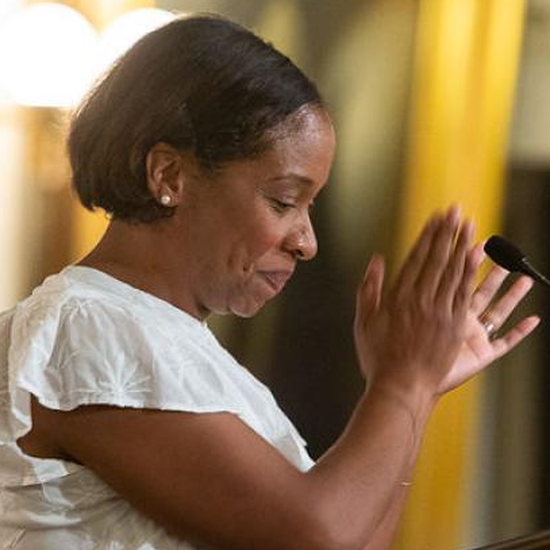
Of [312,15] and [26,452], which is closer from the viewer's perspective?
[26,452]

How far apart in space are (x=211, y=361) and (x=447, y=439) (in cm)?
763

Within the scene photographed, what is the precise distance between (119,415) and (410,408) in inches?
11.6

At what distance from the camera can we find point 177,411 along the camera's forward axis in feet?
14.2

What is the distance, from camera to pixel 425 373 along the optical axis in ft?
14.7

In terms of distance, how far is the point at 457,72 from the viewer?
12357mm

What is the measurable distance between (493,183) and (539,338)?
1996 millimetres

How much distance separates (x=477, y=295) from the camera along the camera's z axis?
16.0 feet

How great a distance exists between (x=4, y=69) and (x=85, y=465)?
25.6 feet

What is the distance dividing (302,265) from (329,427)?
0.54 m

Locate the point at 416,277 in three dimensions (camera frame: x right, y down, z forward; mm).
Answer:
(143, 3, 4505)

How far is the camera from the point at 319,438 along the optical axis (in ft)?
39.8

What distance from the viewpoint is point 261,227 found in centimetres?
463

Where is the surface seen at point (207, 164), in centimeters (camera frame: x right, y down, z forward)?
(-7, -12, 465)

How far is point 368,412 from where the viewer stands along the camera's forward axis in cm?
441

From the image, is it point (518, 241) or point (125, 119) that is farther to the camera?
point (518, 241)

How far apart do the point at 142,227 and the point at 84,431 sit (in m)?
0.41

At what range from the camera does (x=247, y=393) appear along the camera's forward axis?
4.62m

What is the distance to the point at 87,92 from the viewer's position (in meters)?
4.86

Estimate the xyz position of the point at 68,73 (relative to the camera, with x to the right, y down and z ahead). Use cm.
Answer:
(-56, -55, 1213)

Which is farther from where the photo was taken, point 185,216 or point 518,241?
point 518,241
